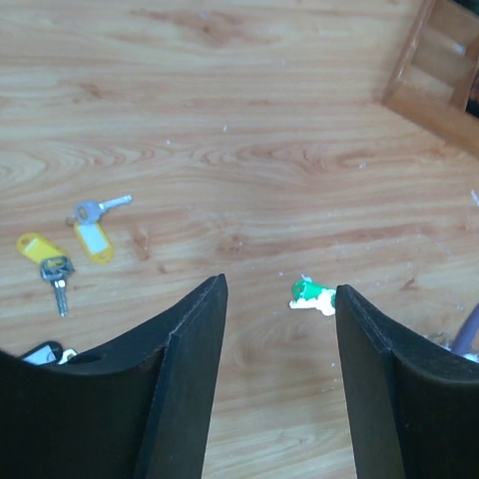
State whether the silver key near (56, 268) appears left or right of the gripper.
left
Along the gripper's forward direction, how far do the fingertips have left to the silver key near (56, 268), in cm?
11.8 centimetres
